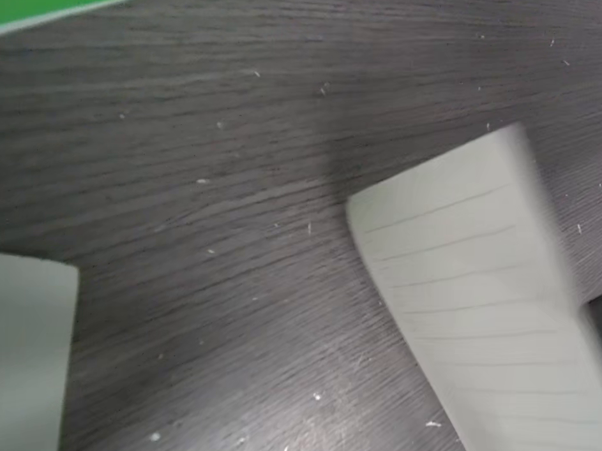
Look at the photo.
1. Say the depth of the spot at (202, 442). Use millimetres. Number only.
129
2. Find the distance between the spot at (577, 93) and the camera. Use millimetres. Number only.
247
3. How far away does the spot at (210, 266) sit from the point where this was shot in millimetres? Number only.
135
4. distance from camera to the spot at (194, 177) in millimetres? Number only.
135
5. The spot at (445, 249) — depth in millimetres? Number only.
131
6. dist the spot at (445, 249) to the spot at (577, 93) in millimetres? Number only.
193
